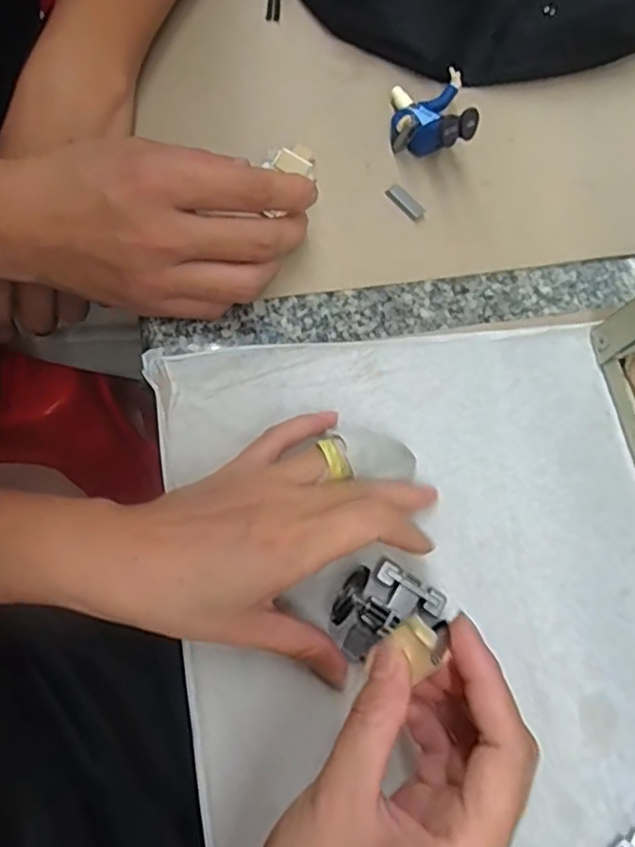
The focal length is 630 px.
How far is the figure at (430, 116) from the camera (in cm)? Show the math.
Opposite edges: (390, 141), (479, 112)
Physical size ≈ 5.3 cm
Apparent size = √((479 - 390)² + (141 - 112)²) = 94 px
Depth = focal length × physical size / apparent size = 630 × 5.3 / 94 = 35.5 cm
